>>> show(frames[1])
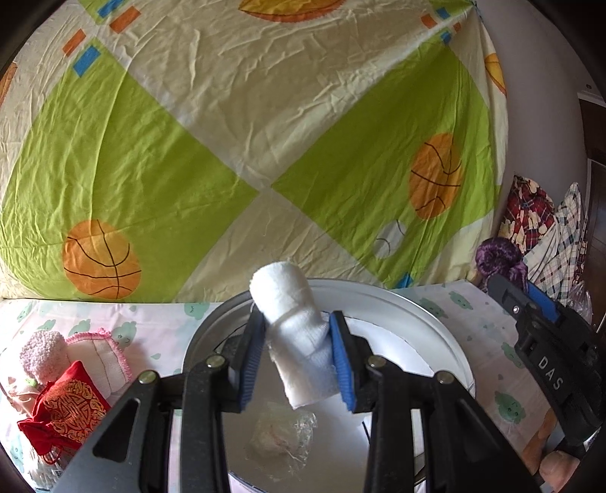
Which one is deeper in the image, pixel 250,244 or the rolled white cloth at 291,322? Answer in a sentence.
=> The farther one is pixel 250,244.
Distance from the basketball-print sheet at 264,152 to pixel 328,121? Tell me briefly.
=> Roughly 88 millimetres in a straight line.
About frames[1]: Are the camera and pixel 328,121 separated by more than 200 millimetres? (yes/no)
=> Yes
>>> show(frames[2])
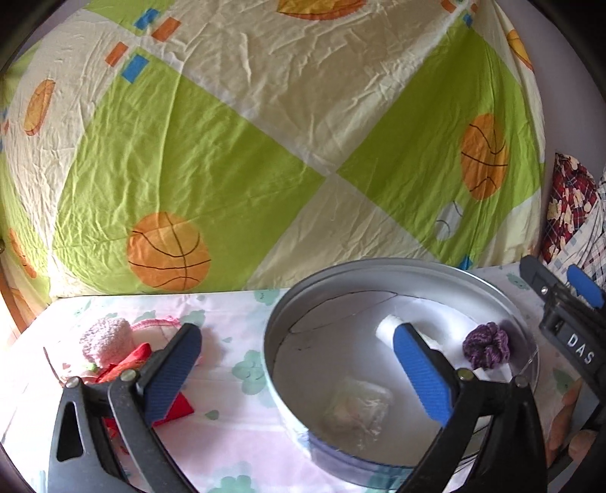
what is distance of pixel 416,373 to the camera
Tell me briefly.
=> Approximately 80 millimetres.
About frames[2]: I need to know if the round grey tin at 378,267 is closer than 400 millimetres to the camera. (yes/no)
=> Yes
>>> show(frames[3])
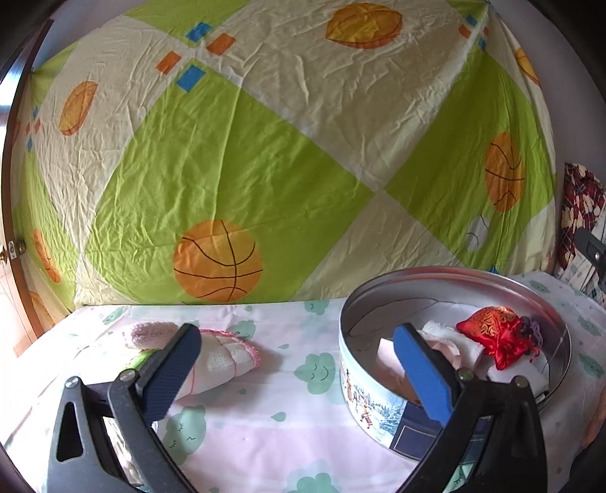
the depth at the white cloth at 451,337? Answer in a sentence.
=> The white cloth at 451,337 sits about 194 millimetres away.
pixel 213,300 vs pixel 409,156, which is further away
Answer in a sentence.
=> Pixel 213,300 is the farther one.
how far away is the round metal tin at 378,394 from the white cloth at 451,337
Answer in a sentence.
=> The distance is about 128 millimetres.
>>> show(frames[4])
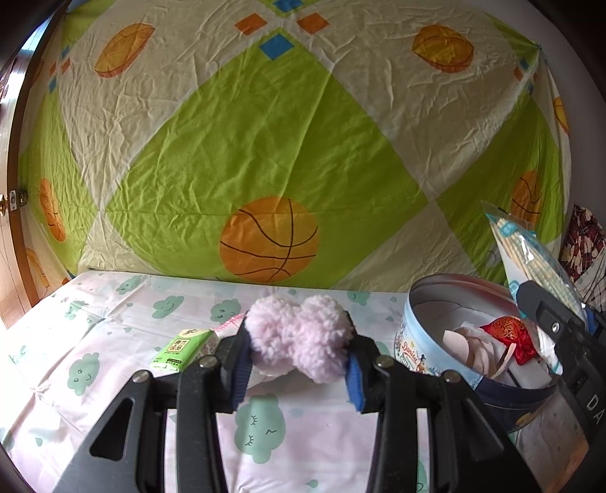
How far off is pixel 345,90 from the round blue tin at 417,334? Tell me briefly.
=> About 307 millimetres apart.
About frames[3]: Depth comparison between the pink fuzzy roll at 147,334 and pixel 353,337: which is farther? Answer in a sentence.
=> Pixel 353,337 is more distant.
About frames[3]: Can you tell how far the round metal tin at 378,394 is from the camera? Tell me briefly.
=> About 127 millimetres from the camera.
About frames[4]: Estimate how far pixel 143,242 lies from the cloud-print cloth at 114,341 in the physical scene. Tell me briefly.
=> Looks like 180 millimetres.
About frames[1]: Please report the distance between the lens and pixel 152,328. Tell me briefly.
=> Close to 272 millimetres.
